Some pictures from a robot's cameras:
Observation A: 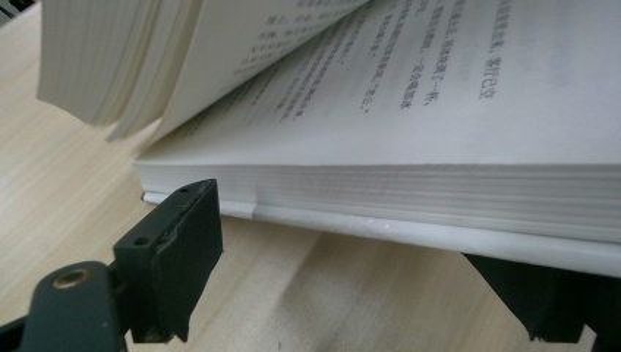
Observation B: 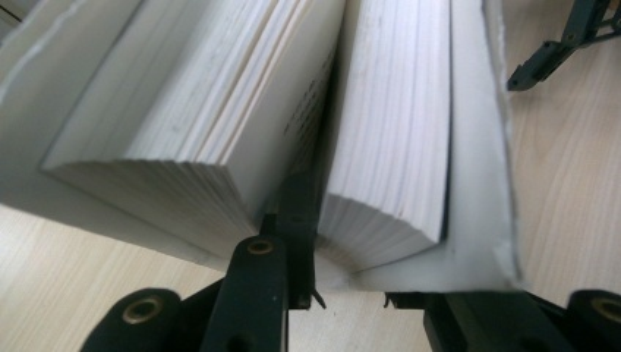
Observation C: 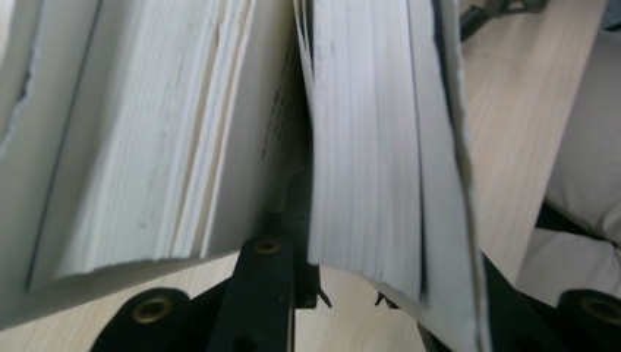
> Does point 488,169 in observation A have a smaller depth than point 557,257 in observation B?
Yes.
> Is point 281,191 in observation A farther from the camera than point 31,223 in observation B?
No.
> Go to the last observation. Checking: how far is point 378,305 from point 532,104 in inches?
7.5 in.
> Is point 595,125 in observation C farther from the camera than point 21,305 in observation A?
Yes.
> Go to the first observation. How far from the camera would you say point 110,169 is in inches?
7.5 in.
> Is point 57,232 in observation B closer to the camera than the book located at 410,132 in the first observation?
No.
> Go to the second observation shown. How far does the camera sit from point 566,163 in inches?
8.1 in.
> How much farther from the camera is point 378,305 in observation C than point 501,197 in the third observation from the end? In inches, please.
6.5 in.
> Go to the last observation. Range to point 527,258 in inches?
12.6 in.
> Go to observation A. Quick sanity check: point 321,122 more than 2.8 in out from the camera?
Yes.
